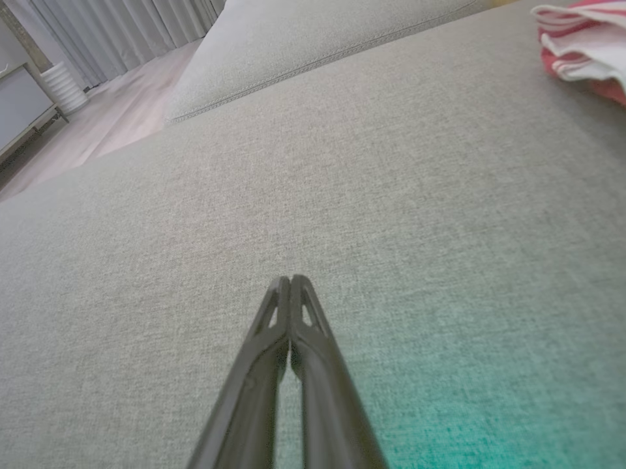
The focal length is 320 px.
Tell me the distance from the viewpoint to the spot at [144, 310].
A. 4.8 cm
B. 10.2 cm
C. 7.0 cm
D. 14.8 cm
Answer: D. 14.8 cm
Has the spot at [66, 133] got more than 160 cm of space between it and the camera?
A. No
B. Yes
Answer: B. Yes
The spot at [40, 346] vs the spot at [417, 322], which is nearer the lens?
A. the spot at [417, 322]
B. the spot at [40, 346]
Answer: A. the spot at [417, 322]
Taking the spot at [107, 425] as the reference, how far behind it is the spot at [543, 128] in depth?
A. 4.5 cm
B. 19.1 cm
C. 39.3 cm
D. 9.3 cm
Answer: A. 4.5 cm
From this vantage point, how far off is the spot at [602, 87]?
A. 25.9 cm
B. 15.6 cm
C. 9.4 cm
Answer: B. 15.6 cm
